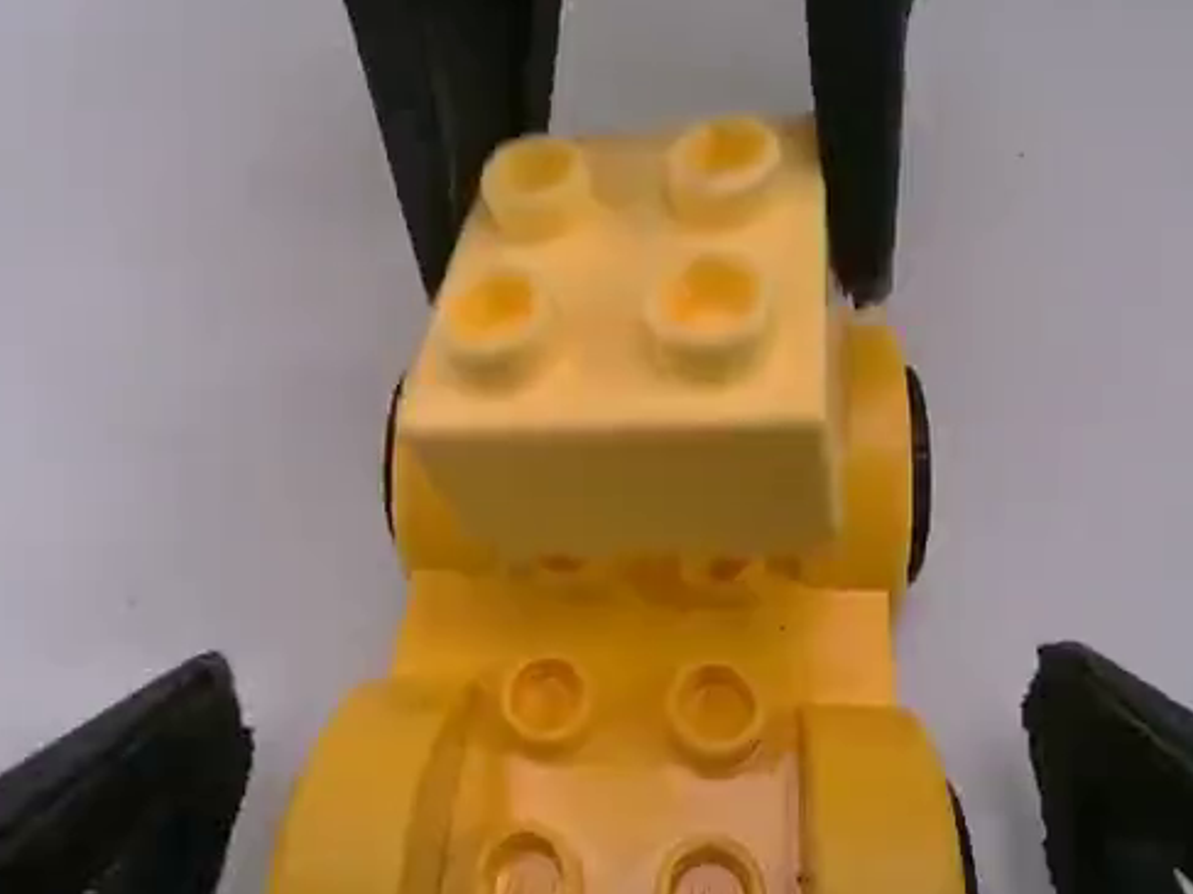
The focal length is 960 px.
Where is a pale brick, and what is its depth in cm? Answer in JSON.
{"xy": [625, 486], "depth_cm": 8.3}
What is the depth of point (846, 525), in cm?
10.1
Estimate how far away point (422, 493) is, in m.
0.104
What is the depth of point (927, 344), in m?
0.148
